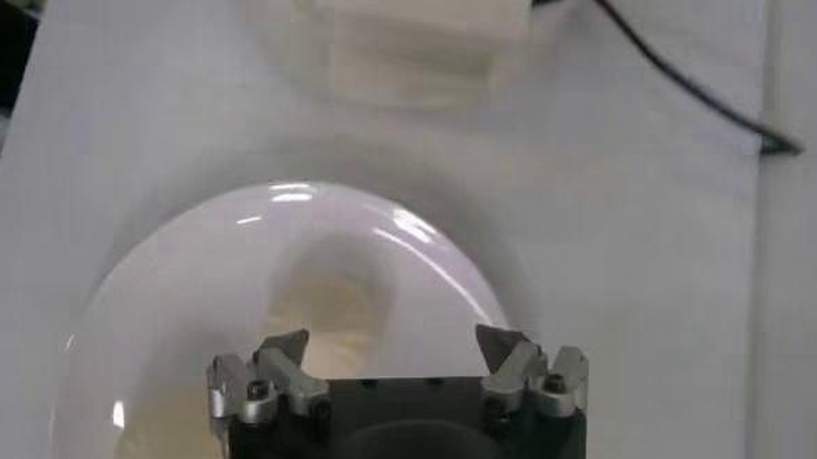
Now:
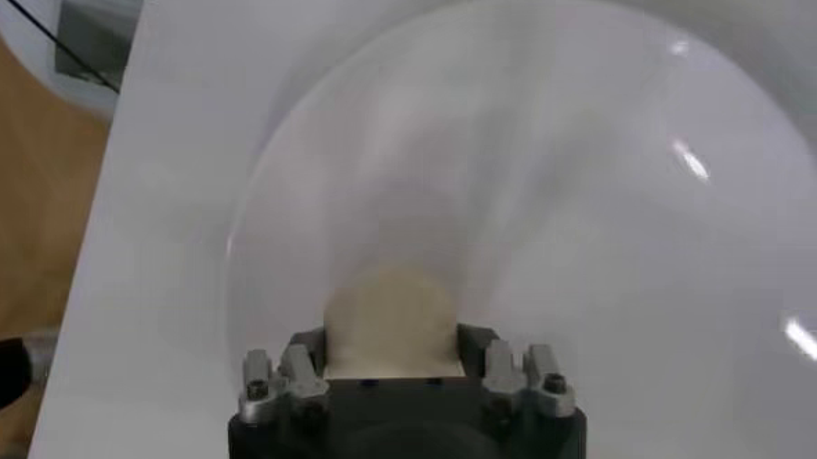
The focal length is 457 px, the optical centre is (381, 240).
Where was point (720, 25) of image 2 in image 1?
[430, 185]
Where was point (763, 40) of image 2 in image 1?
[460, 193]
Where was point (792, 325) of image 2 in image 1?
hidden
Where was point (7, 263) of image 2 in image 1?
out of view
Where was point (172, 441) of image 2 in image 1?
out of view
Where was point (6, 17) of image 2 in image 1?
out of view
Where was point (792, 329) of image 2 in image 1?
hidden
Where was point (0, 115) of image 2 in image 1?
out of view
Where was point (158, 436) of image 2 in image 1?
out of view
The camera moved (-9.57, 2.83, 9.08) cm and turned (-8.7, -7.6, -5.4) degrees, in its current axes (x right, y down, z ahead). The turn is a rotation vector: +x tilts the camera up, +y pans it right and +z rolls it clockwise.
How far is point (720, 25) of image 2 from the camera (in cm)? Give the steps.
Same point in image 1: (430, 185)
Lens distortion: small
With the camera's turn undone = (430, 185) rotated by (8.7, 7.6, 5.4) degrees = (504, 119)
Disparity in x = 504 − 720 = -216 px
Pixels from centre = 504 − 381 = 123 px
Depth = (focal length × move right − pixels from centre × move ahead) ÷ disparity = (457 × (-9.57) − 123 × 9.08) ÷ (-216) = (-4373.49 − 1116.84) ÷ (-216) = -5490.33 ÷ (-216) = 25.4 cm
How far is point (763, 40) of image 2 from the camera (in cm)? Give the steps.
Same point in image 1: (460, 193)
Lens distortion: small
With the camera's turn undone = (460, 193) rotated by (8.7, 7.6, 5.4) degrees = (535, 130)
Disparity in x = 535 − 763 = -228 px
Pixels from centre = 535 − 381 = 154 px
Depth = (focal length × move right − pixels from centre × move ahead) ÷ disparity = (457 × (-9.57) − 154 × 9.08) ÷ (-228) = (-4373.49 − 1398.32) ÷ (-228) = -5771.81 ÷ (-228) = 25.3 cm
